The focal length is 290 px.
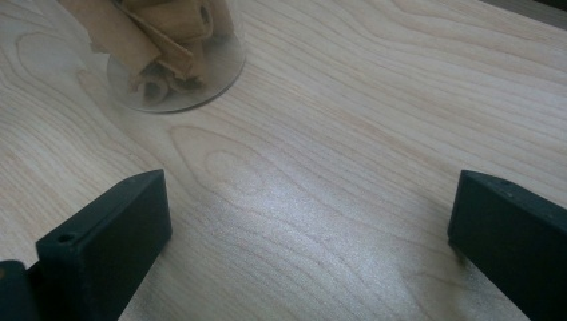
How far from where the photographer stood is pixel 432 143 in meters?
0.111

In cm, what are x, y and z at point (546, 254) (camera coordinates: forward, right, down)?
(5.8, 5.2, 1.9)

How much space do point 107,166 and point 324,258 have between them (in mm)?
85

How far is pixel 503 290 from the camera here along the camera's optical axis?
0.067 m

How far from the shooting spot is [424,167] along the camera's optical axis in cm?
10.7

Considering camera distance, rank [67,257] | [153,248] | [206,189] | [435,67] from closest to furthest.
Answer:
1. [67,257]
2. [153,248]
3. [206,189]
4. [435,67]

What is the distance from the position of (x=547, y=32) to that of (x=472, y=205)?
12.4 cm

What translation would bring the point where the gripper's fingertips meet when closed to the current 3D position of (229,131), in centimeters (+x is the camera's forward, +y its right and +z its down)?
(0.2, -3.0, -1.8)

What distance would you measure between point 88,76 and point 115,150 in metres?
0.043

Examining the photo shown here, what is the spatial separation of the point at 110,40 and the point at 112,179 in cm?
4.8

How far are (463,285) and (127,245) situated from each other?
9.5cm

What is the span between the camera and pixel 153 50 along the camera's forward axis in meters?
0.096

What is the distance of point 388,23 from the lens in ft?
0.467

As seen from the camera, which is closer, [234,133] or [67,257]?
[67,257]

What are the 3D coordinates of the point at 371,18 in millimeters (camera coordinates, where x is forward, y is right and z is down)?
(144, 44, -71)

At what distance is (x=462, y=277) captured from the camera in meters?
0.089

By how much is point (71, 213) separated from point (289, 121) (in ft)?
0.277

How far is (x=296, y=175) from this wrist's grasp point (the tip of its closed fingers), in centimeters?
0.8

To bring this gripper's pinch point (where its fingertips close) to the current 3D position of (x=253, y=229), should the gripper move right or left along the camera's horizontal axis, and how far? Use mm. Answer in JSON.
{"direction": "left", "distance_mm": 19}

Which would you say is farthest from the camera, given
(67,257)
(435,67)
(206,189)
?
(435,67)

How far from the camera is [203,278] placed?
0.090 metres

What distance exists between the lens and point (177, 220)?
98 mm

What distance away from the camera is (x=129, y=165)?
108 mm

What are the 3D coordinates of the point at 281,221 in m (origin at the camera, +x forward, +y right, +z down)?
(0.098, -0.001, 0.021)

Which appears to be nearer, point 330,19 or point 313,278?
point 313,278

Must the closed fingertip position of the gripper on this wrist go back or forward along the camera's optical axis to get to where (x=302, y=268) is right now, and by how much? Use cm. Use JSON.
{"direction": "back", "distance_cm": 2.1}

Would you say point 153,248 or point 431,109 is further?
point 431,109
